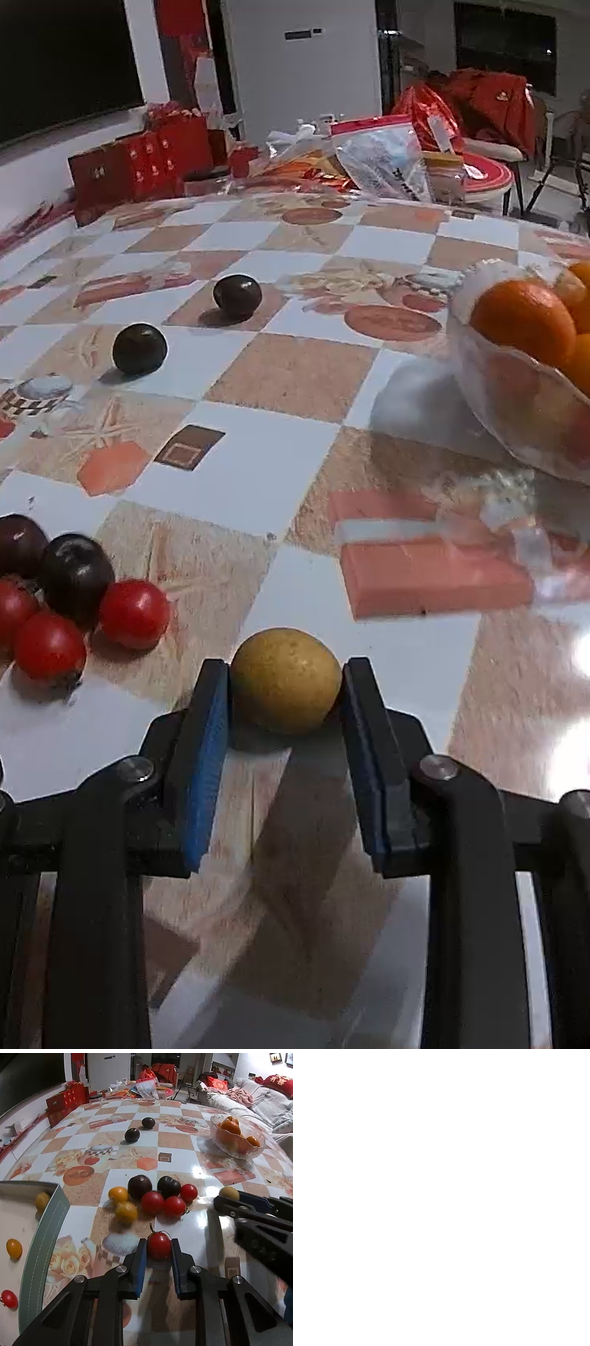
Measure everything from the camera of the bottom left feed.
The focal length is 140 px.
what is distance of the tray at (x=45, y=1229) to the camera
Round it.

4 inches

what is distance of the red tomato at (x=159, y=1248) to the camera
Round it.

4 inches

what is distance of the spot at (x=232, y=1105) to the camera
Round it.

41 inches

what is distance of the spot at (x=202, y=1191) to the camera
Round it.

7 inches

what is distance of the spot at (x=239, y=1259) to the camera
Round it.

4 inches

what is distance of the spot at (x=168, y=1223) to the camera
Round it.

6 inches

